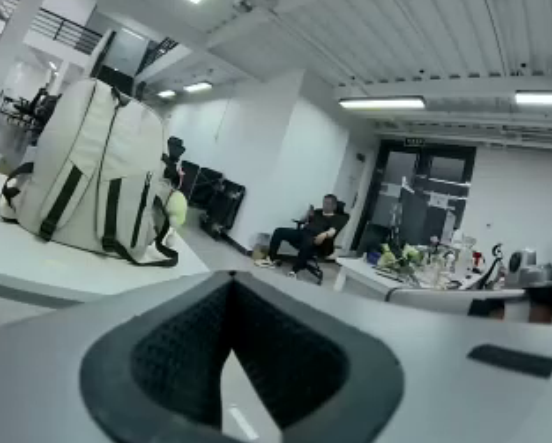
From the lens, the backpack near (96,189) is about fifty-one centimetres away.
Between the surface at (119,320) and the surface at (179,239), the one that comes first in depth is the surface at (119,320).
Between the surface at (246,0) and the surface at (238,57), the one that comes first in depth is the surface at (246,0).
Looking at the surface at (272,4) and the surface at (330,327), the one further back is the surface at (272,4).
